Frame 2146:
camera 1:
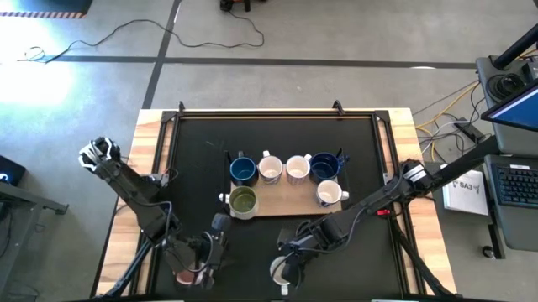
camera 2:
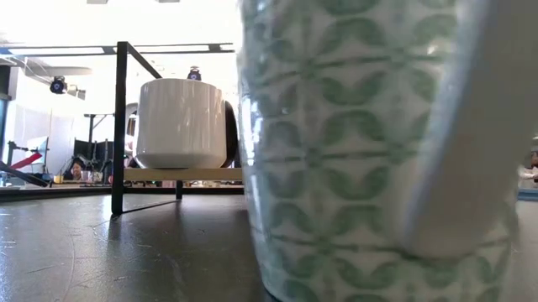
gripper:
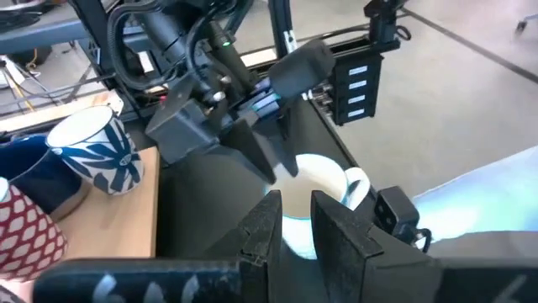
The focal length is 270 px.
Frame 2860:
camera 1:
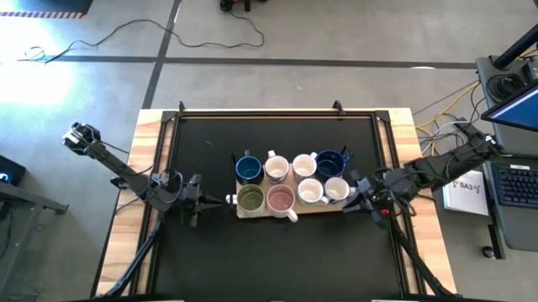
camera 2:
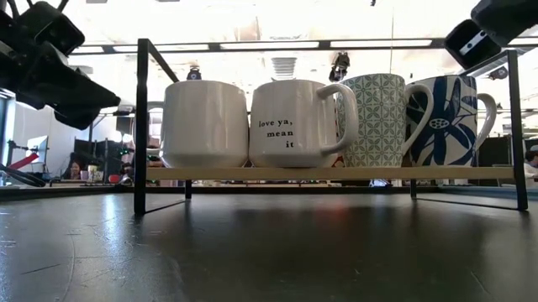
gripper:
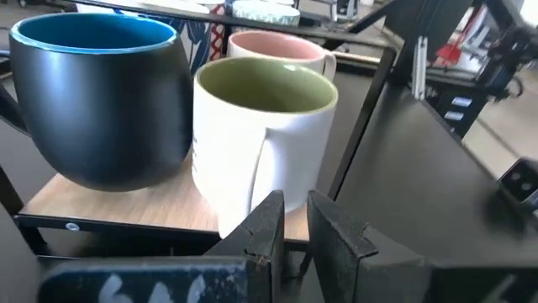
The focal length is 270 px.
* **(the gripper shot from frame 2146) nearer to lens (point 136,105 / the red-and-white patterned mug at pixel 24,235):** The red-and-white patterned mug at pixel 24,235.
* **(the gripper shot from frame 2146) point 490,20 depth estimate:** 2.5 m.
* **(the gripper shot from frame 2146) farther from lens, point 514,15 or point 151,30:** Point 514,15.
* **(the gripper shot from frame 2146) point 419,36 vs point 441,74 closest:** Point 441,74.
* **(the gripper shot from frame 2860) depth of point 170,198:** 0.2 m.
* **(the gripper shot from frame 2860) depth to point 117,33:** 0.2 m.
